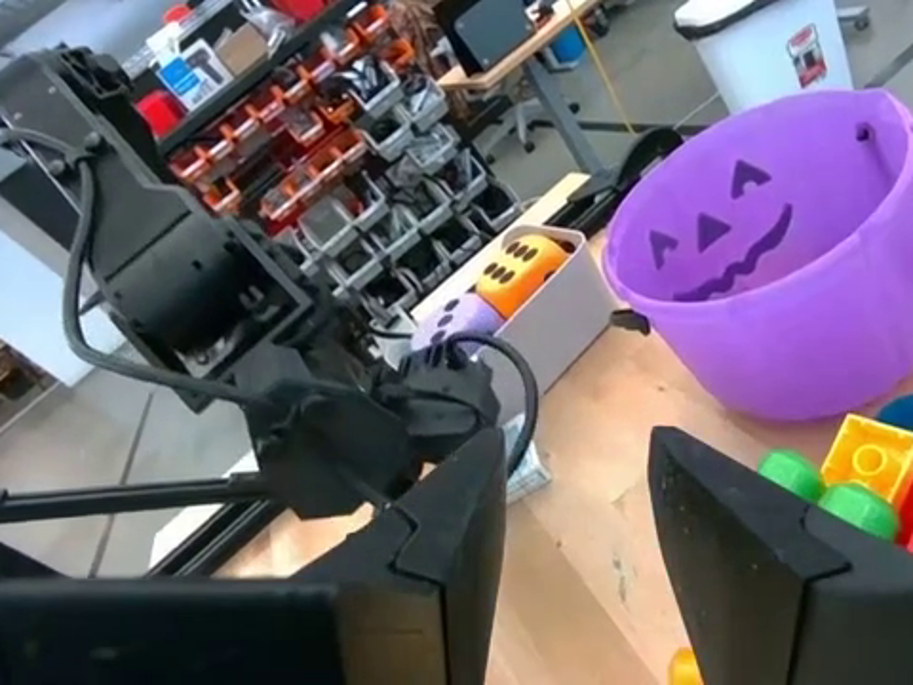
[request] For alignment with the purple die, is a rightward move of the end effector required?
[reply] no
